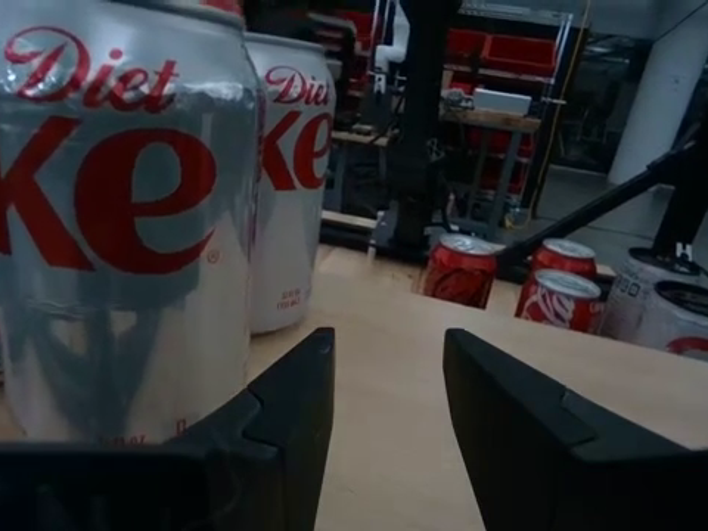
Prompt: Estimate the true distance between the spot at pixel (140,74) and the spot at pixel (614,155). Measure in cm. Return JSON.
Response: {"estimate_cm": 434.0}

Prompt: What's the z-distance of the spot at pixel (80,162) from the camera? Measure in cm. Return JSON.
Response: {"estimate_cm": 9.1}

Prompt: Camera-to-spot at pixel (40,64) range? Measure in cm. Return JSON.
Response: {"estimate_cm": 8.6}

Prompt: How much further away from here is the spot at pixel (668,46) than the spot at pixel (140,74)? Measure in cm. Return JSON.
Response: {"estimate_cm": 342.0}

Prompt: How far is it from the spot at pixel (40,64) over to the spot at pixel (80,162)? Measure in cm. Return JSON.
Response: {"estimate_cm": 1.8}

Prompt: what depth is the spot at pixel (553,49) at
Measure in cm. Return JSON.
Response: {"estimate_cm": 322.2}

Prompt: Which is farther from the spot the photo was taken from, the spot at pixel (624,400) or the spot at pixel (614,155)? Return JSON.
Response: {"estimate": "spot at pixel (614,155)"}

Prompt: how far is it the spot at pixel (624,400) to the spot at pixel (553,49)
Measure in cm. Return JSON.
Response: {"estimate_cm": 358.4}

